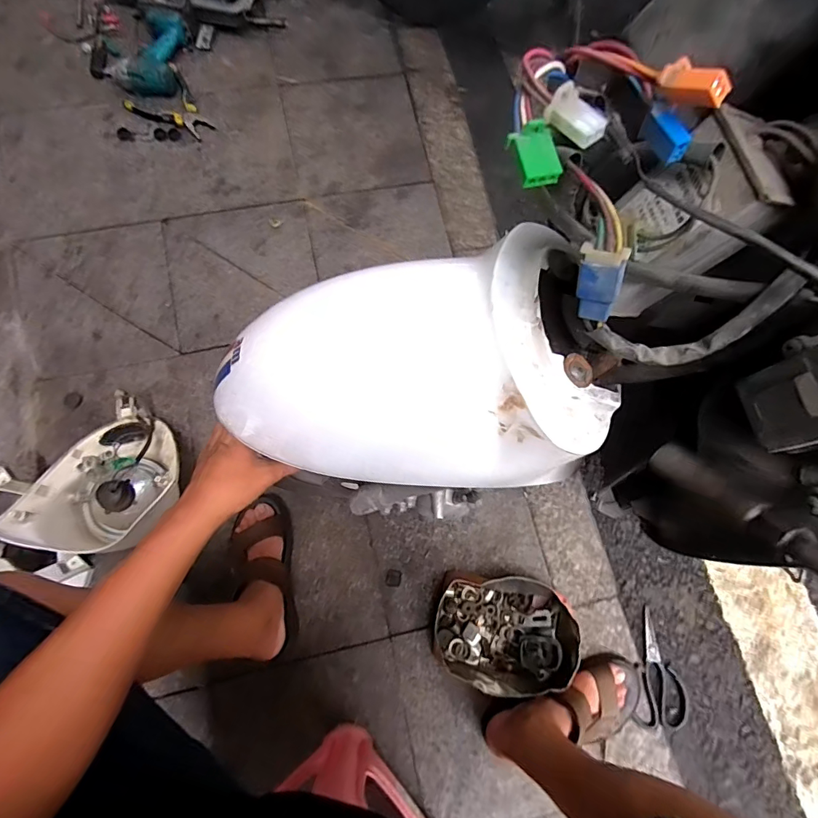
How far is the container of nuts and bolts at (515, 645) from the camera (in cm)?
73.2
